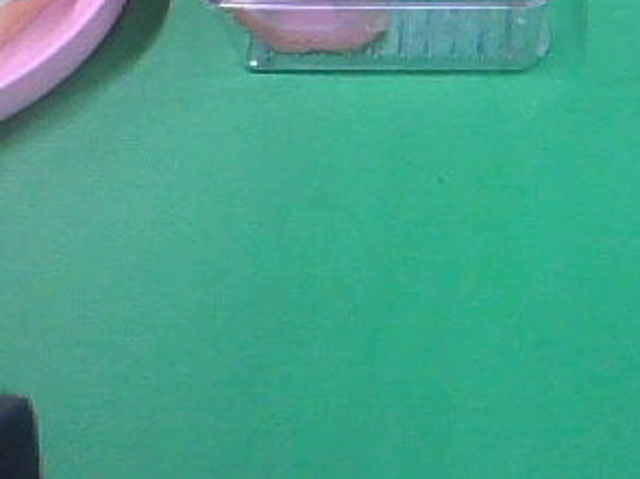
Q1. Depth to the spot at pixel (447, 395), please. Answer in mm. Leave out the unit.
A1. 346

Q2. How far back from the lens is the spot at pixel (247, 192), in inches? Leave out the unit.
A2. 15.8

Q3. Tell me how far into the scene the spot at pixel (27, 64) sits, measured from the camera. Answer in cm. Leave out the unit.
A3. 44.8

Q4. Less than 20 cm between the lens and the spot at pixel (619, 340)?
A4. no

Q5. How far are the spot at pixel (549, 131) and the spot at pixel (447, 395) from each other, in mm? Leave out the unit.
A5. 110

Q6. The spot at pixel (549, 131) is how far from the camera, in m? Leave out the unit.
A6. 0.394

